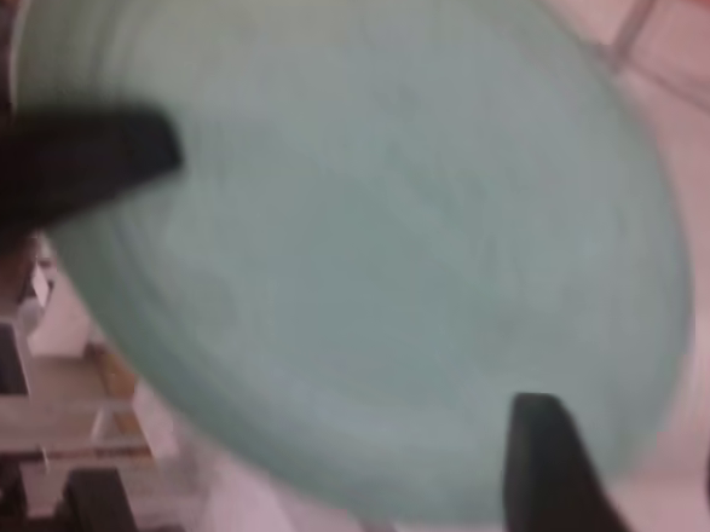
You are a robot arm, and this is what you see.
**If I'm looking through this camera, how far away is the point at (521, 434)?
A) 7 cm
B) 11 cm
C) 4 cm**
B)

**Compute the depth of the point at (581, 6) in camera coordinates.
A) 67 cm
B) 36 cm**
B)

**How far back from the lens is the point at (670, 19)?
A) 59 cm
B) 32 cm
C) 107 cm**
B)

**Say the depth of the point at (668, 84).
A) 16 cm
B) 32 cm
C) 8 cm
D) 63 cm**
B)

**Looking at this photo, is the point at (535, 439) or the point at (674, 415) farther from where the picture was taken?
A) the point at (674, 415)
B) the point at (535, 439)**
A)

